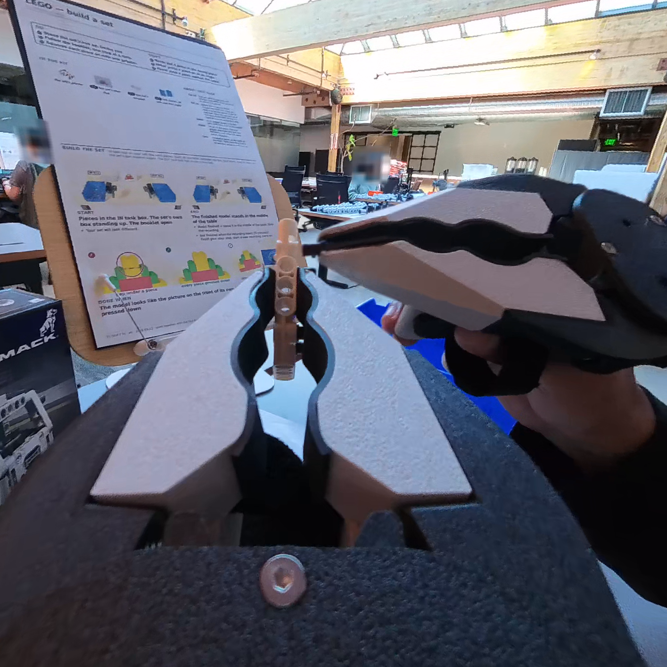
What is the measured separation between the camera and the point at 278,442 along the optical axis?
0.198 metres

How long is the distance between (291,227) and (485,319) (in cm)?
7.6

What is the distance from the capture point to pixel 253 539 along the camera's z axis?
162 millimetres

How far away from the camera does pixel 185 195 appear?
46.7 cm

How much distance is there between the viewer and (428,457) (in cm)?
7.4

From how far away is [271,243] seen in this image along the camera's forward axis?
54.8cm

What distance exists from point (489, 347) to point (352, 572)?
0.410 ft

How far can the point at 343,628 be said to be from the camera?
48 millimetres

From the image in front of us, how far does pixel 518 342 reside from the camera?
0.157 metres

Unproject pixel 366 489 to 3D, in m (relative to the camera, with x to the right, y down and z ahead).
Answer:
(0.005, 0.027, 0.069)

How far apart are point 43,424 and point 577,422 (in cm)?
43.3

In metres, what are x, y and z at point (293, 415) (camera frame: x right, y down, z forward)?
(-0.061, 0.113, 0.532)

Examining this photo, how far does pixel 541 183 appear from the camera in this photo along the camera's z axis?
0.584 feet

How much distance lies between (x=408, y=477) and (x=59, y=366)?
1.321 feet

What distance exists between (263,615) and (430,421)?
47mm

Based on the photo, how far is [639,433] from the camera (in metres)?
0.218

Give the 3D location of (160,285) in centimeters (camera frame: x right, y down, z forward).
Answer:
(-20.9, -5.8, 42.7)
